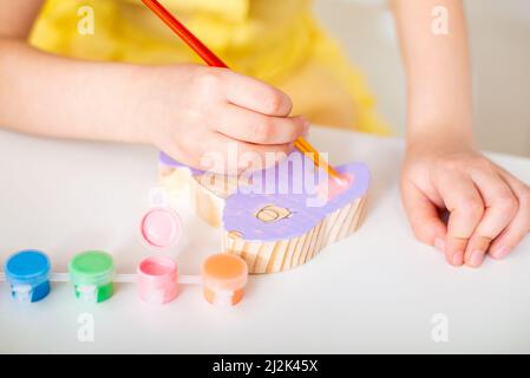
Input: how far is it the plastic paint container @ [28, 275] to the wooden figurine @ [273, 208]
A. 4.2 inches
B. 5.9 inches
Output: B
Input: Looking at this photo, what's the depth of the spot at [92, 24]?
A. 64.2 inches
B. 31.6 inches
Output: B
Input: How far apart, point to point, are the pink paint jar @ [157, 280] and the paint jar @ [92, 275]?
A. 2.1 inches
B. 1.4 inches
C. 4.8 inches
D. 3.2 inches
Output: B
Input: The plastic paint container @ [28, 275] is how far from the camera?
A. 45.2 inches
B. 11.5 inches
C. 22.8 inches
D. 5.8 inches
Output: C
